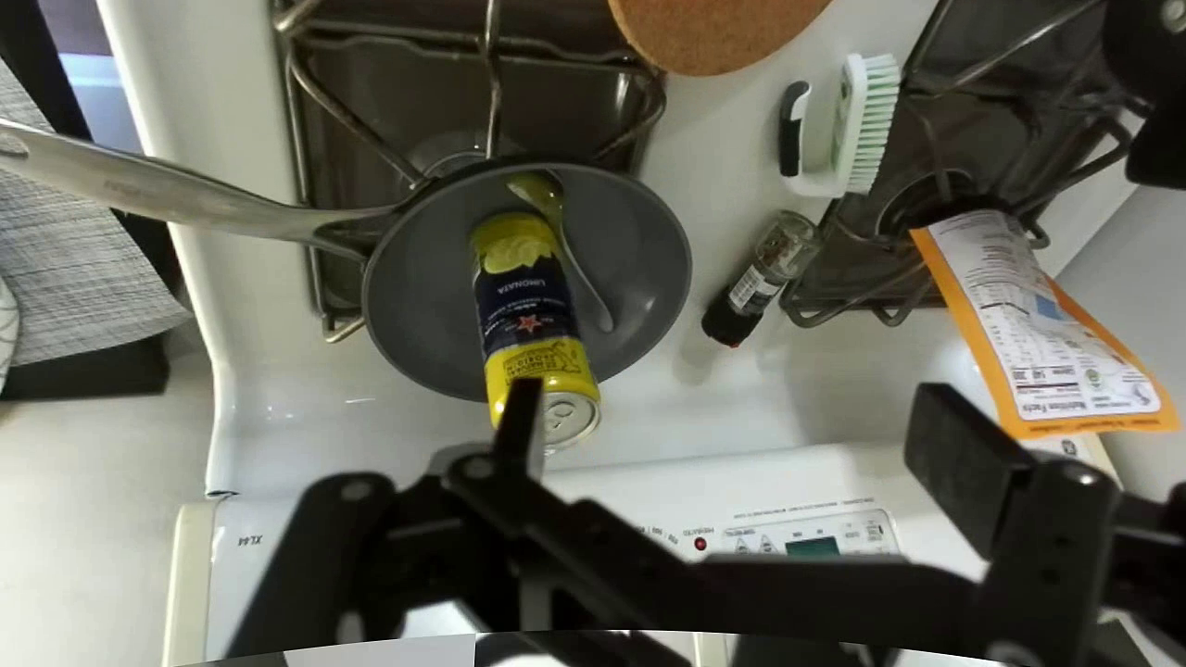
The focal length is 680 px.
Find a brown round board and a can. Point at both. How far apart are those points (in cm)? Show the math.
Brown round board: pixel (701, 38), depth: about 38.6 cm
Can: pixel (533, 348), depth: about 34.0 cm
Difference across the image: about 19.8 cm
Depth difference = 38.6 - 34.0 = 4.6 cm
Total distance = sqrt(difference across the image^2 + depth difference^2) = sqrt(19.8^2 + 4.6^2) = 20.3 cm
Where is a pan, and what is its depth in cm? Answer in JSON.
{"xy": [405, 237], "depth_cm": 39.6}
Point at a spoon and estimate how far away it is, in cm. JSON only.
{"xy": [537, 188], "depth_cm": 39.5}
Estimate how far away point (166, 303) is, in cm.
65.6
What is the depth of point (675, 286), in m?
0.452
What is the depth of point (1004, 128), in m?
0.511
